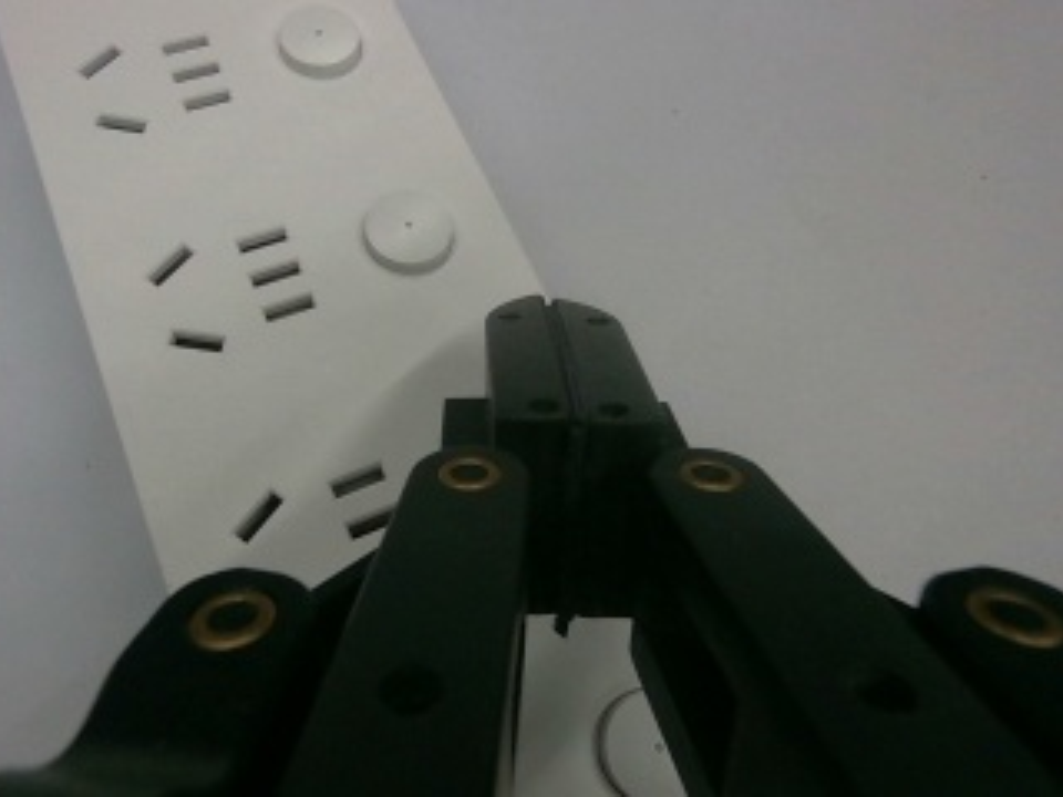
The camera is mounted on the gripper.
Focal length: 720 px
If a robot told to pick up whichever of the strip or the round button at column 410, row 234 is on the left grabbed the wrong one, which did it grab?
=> The round button
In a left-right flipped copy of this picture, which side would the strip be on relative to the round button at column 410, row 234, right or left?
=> Right
